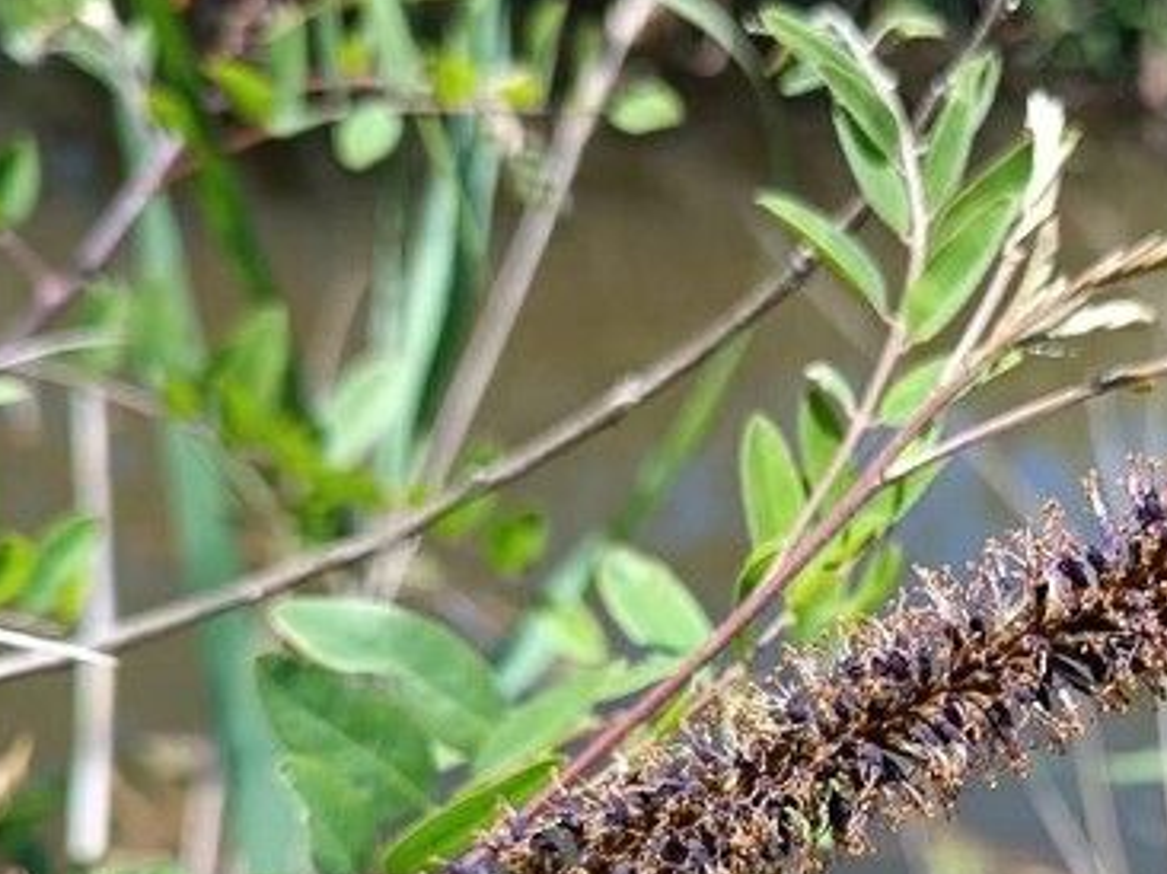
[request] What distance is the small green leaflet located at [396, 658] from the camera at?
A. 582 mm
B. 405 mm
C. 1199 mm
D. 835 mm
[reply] B. 405 mm
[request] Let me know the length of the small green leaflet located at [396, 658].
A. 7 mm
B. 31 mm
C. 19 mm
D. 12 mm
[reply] B. 31 mm
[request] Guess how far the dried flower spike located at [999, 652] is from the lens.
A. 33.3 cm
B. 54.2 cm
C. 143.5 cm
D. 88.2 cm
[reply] A. 33.3 cm
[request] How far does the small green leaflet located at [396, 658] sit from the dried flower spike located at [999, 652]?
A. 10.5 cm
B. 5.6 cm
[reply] A. 10.5 cm
